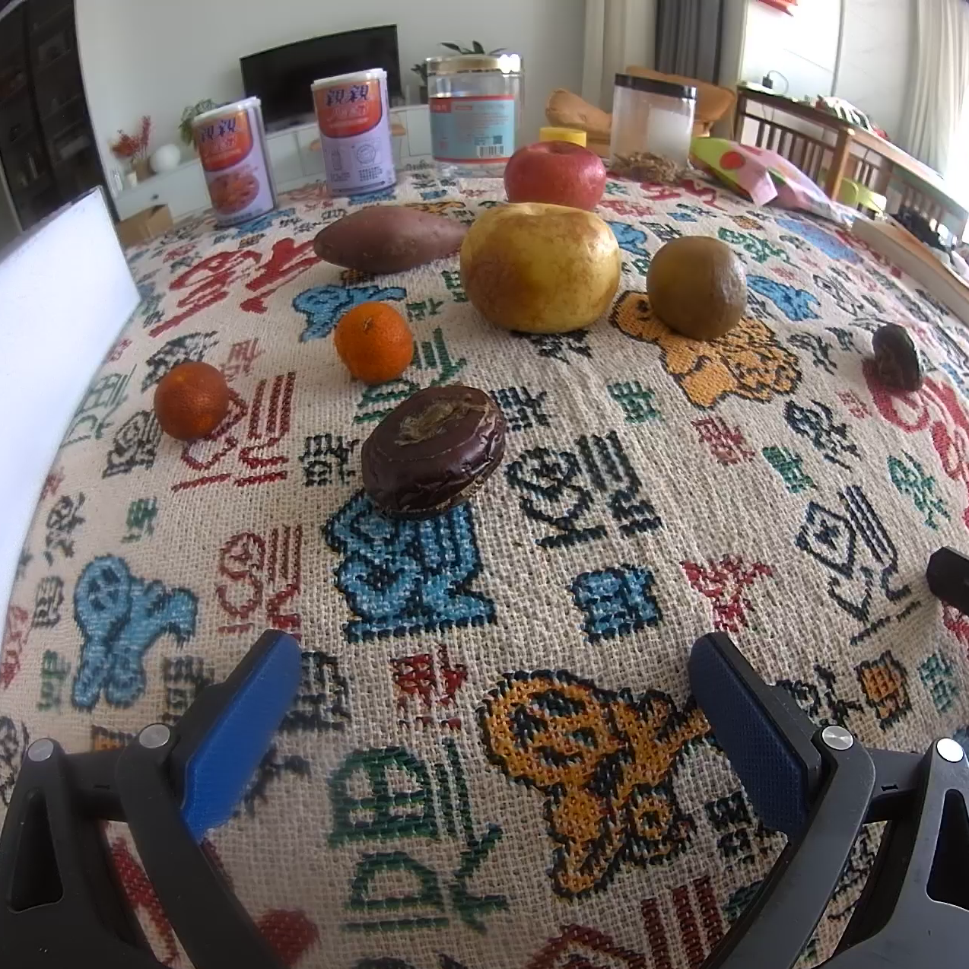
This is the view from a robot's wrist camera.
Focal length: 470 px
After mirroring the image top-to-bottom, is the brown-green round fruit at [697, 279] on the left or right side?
right

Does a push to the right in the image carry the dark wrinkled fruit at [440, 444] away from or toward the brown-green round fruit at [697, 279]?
toward

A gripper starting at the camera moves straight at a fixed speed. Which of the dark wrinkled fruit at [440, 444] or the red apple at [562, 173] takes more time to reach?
the red apple

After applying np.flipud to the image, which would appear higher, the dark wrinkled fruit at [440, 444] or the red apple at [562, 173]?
the dark wrinkled fruit

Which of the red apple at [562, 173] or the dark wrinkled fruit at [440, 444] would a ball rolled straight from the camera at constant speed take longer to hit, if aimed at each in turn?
the red apple

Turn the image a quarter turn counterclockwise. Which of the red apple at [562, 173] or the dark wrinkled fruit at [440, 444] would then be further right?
the dark wrinkled fruit

